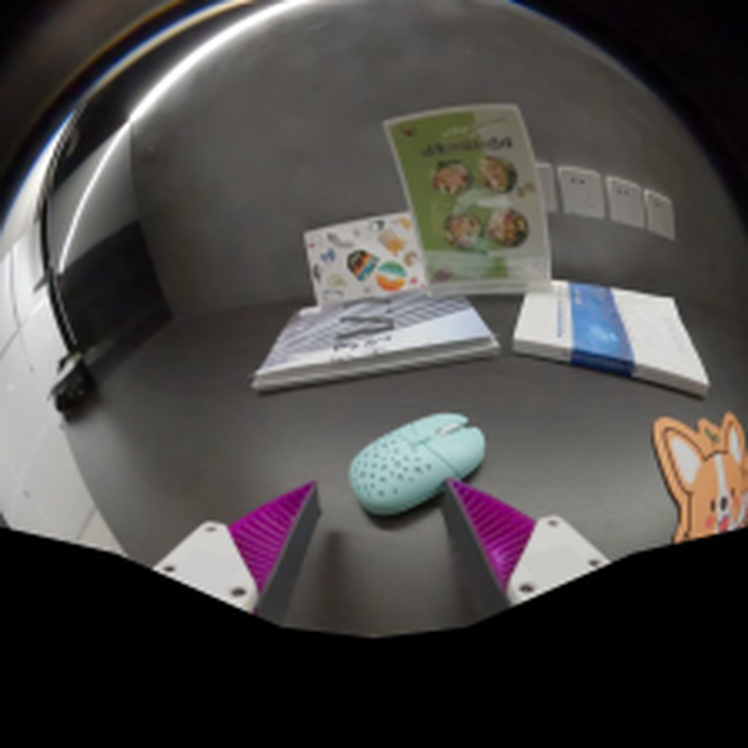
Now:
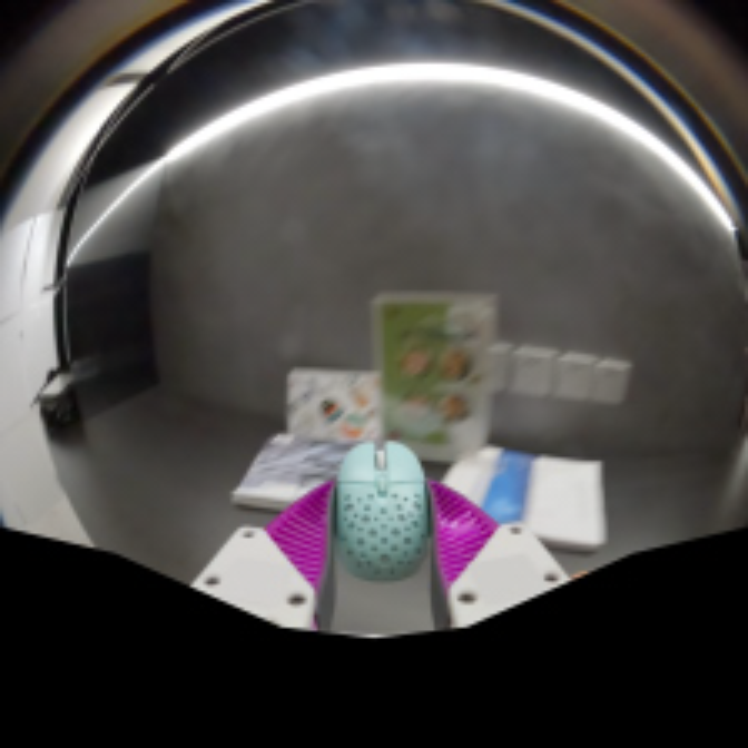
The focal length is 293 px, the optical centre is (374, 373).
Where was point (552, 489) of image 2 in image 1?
[641, 318]
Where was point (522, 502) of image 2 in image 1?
[618, 330]
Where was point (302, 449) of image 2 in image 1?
[334, 313]
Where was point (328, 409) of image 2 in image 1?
[358, 264]
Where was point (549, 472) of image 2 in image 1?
[631, 303]
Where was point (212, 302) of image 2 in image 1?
[206, 205]
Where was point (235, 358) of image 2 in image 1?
[243, 250]
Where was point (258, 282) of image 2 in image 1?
[251, 162]
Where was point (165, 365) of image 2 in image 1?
[175, 295]
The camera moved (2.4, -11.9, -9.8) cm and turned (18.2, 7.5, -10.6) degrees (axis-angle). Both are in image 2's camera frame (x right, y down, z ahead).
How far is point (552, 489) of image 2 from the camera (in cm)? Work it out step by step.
Same point in image 1: (641, 318)
Lens distortion: too large to triangulate
Depth by eye ≈ 41.1 cm
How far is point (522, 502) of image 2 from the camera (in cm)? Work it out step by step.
Same point in image 1: (618, 330)
Lens distortion: too large to triangulate
Depth by eye ≈ 39.4 cm
